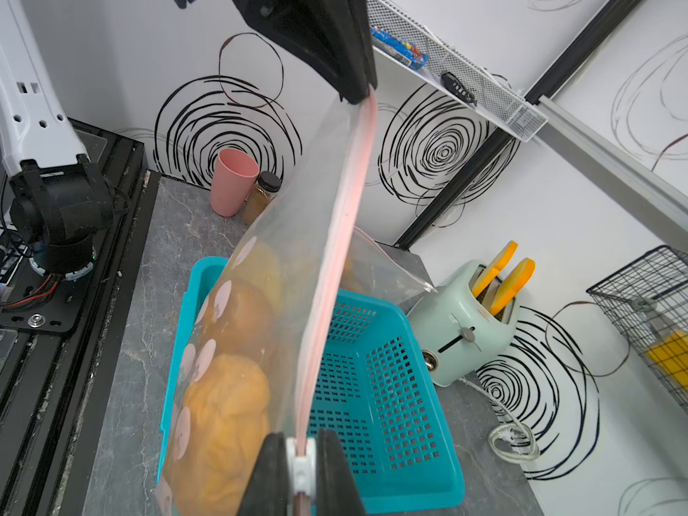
Who's closer to the camera, the pink cup @ (x=233, y=188) or the white zipper slider @ (x=302, y=466)? Answer in a sentence.

Between the white zipper slider @ (x=302, y=466) and the pink cup @ (x=233, y=188), the nearer to the camera turns out to be the white zipper slider.

Edge to edge, how wide is the pink cup @ (x=233, y=188)? Answer in a sentence.

The pink cup @ (x=233, y=188) is roughly 7.2 cm across.

